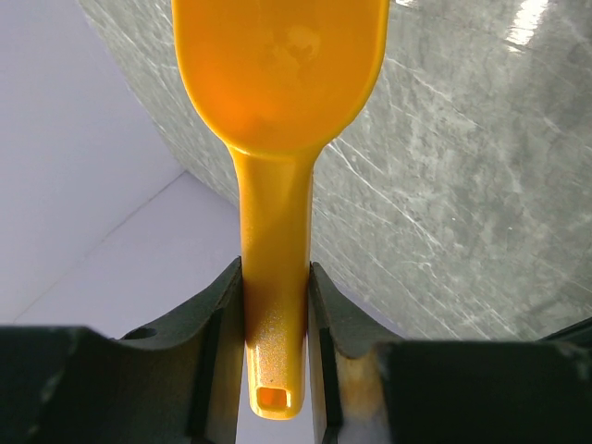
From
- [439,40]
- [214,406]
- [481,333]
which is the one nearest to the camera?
[214,406]

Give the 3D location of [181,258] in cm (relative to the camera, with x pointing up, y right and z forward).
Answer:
(-7.3, -24.0, 76.8)

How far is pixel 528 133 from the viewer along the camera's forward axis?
19.3cm

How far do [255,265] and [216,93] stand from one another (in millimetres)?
53

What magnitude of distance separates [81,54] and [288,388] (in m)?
0.631

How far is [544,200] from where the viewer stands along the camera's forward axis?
217 millimetres

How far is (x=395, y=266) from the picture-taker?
433 mm

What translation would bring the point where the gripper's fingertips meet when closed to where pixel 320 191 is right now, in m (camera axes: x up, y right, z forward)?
(0.055, 0.036, 0.273)

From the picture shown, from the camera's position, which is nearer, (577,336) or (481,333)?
(577,336)

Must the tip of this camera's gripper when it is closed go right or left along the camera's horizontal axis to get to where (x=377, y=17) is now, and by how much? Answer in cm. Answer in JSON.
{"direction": "right", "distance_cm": 2.6}

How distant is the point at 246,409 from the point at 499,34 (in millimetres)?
625

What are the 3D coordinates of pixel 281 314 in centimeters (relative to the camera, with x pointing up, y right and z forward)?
(-3.1, -0.4, 12.3)

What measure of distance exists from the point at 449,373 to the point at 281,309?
0.093 m

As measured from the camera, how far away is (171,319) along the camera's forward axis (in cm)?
8.4

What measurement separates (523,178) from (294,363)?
0.593 ft

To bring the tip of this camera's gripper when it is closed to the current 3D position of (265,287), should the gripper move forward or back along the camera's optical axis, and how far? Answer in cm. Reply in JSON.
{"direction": "back", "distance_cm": 3.0}

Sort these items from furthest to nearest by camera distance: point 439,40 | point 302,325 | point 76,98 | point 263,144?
point 76,98 → point 439,40 → point 302,325 → point 263,144

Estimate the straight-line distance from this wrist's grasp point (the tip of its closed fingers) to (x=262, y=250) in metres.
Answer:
0.036

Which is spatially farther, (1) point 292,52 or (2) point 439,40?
(2) point 439,40

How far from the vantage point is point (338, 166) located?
353 mm

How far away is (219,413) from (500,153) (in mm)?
212

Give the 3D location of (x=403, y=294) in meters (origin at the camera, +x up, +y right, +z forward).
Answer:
(-0.093, 0.144, 0.478)

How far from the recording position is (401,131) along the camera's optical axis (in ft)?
0.848

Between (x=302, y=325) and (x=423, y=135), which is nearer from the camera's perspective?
(x=302, y=325)

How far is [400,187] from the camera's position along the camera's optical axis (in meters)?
0.308

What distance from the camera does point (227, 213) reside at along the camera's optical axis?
0.810 metres

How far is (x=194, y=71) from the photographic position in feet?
0.310
